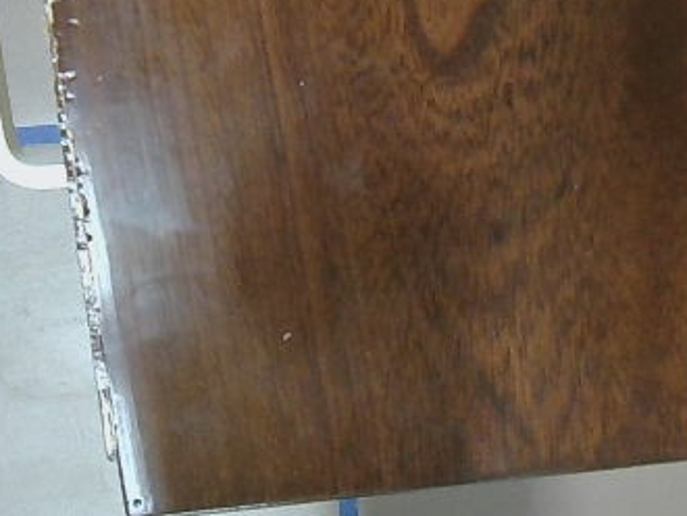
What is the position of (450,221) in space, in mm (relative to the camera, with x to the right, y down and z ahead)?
(29, -10, 261)

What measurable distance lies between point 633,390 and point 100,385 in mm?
149

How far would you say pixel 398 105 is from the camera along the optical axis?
0.254m

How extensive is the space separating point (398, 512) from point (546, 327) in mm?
260

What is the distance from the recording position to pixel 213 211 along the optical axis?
255 mm

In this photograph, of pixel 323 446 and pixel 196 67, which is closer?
pixel 196 67

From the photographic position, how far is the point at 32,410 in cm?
47.8

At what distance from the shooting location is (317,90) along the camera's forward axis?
0.826ft

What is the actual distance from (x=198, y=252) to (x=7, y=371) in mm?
259

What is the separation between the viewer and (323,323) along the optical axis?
0.866 ft

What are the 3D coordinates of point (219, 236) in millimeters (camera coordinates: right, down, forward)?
(-33, -6, 257)

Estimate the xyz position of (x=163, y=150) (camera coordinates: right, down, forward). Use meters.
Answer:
(-0.047, -0.028, 0.251)

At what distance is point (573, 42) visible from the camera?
0.255 meters

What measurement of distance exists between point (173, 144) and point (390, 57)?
0.061m

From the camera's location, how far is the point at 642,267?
0.882ft

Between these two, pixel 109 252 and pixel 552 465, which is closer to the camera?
pixel 109 252

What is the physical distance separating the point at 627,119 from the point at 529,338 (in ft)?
0.210

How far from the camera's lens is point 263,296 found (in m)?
0.261

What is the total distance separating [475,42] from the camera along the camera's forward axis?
0.253 m

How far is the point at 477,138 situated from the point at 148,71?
0.088 metres

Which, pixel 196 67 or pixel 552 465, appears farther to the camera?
pixel 552 465
